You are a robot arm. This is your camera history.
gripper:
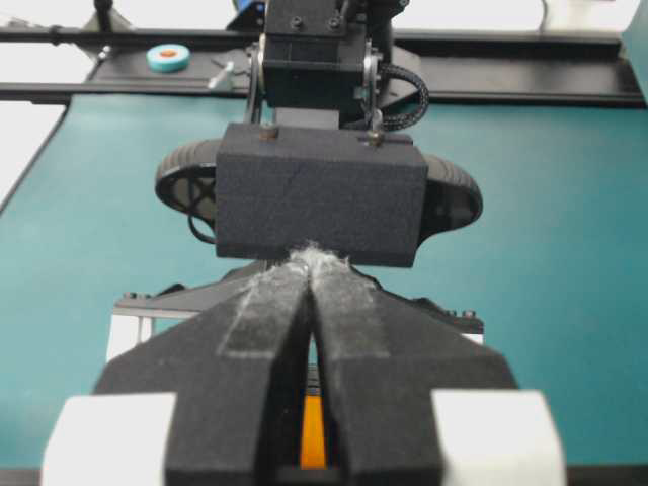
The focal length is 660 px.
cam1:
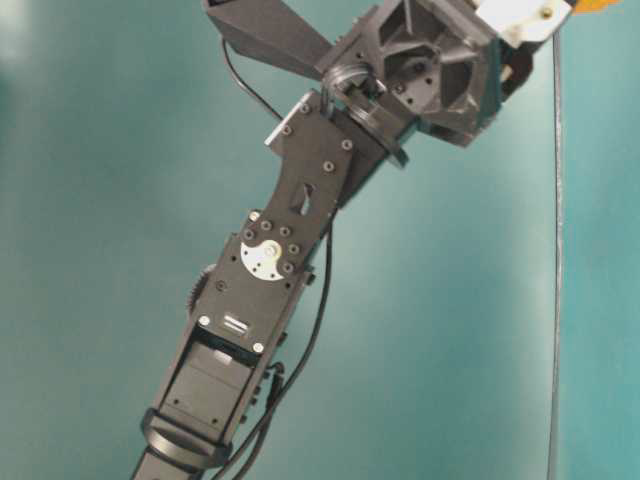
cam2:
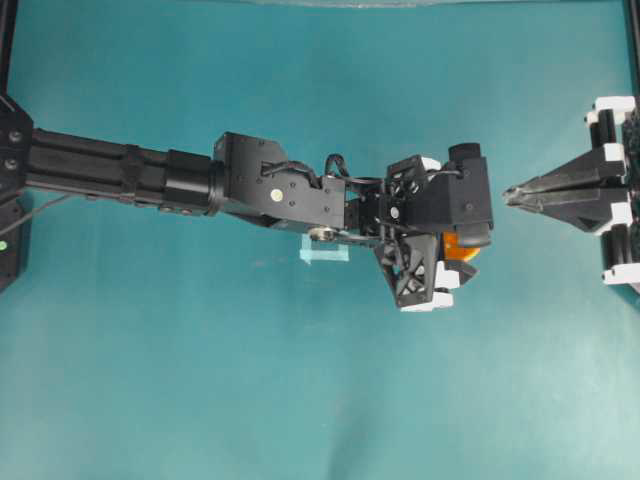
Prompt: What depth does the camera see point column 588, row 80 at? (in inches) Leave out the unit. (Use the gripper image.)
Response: 31.6

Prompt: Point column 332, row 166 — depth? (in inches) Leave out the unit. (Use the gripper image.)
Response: 7.6

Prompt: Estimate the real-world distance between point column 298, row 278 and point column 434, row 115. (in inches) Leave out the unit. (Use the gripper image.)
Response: 26.9

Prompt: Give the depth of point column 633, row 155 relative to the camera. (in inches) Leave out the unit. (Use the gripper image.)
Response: 26.6

